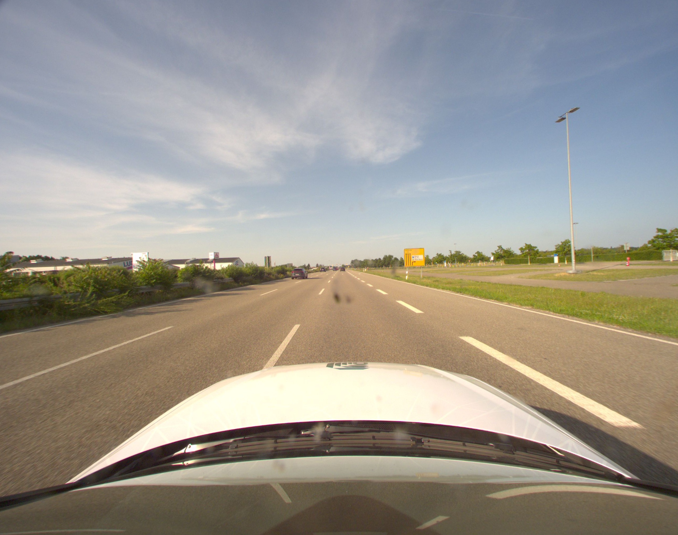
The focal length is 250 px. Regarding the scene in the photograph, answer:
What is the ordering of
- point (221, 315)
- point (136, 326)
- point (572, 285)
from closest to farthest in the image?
point (136, 326), point (221, 315), point (572, 285)

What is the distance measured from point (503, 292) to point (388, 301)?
656 centimetres

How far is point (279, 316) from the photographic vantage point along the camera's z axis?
325 inches

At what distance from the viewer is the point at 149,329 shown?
22.2 ft

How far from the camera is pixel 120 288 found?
1141 centimetres

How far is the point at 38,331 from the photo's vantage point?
679 cm

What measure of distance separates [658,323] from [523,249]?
3020 inches

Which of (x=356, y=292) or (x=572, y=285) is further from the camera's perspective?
(x=572, y=285)

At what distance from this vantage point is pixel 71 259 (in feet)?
210

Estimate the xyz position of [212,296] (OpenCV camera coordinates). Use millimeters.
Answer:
(-7718, 1781, 14940)

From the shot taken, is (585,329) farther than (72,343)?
Yes

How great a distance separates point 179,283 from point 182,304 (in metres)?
4.98

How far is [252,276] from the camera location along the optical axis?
92.6ft

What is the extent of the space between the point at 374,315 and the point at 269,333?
3407mm

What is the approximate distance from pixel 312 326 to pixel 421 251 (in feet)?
87.4

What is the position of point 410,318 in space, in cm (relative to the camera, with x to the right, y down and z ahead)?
(200, 155, 761)

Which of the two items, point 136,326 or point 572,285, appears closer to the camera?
point 136,326

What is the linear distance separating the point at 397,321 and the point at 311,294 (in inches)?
348

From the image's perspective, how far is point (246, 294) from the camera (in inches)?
626

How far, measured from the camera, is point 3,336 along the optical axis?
625 centimetres

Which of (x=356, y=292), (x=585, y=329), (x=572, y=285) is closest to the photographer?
(x=585, y=329)

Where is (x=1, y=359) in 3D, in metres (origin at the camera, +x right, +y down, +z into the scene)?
(-6.18, 1.67, 4.58)

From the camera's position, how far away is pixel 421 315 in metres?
7.88
